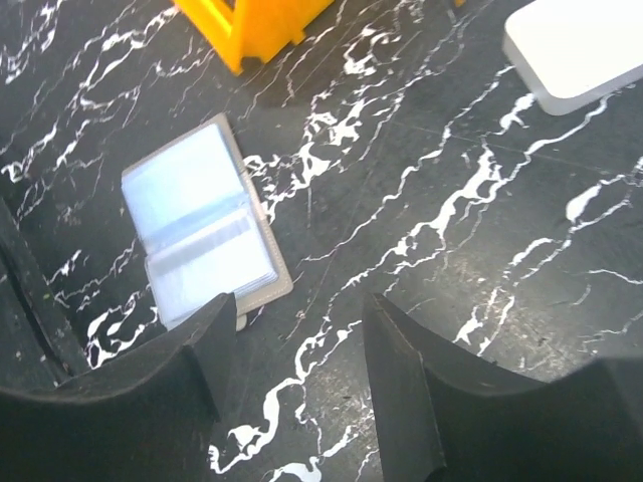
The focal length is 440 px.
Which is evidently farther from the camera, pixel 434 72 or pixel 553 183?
pixel 434 72

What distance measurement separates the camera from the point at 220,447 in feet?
0.97

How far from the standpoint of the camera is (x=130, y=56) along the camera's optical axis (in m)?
0.41

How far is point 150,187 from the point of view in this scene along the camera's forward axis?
1.118ft

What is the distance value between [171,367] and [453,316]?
22.2 cm

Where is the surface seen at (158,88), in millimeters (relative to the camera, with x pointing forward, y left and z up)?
(386, 147, 137)

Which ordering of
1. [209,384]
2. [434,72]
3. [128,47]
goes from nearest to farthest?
[209,384], [434,72], [128,47]

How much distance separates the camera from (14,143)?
0.43 meters

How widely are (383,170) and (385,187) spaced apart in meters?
0.01

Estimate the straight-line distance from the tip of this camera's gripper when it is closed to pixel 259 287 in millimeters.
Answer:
164

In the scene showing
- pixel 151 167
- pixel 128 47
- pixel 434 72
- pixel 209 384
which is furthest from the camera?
pixel 128 47

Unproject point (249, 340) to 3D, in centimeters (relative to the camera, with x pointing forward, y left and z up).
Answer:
(30.8, 5.1, -7.1)

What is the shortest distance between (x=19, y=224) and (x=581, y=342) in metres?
0.47

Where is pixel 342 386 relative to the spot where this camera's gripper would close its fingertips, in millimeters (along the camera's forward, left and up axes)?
(134, -21, -74)

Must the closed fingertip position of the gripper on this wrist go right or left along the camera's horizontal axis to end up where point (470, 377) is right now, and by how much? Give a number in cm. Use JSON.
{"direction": "right", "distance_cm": 3.3}

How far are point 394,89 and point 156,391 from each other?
294mm

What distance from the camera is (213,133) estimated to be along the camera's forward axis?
0.33 meters

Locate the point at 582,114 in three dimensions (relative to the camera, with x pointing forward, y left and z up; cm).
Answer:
(27.7, -16.3, 7.9)

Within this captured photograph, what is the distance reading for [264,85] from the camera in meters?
0.35

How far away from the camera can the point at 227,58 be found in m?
0.33

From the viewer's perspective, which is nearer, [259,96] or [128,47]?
[259,96]

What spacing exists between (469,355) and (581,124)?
249mm

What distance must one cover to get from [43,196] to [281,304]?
0.27 m

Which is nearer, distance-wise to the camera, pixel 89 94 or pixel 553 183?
pixel 553 183

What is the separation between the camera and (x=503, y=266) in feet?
0.89

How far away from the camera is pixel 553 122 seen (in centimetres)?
28.1

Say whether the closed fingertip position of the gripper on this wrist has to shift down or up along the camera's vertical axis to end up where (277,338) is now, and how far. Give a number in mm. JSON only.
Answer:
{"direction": "down", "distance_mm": 48}
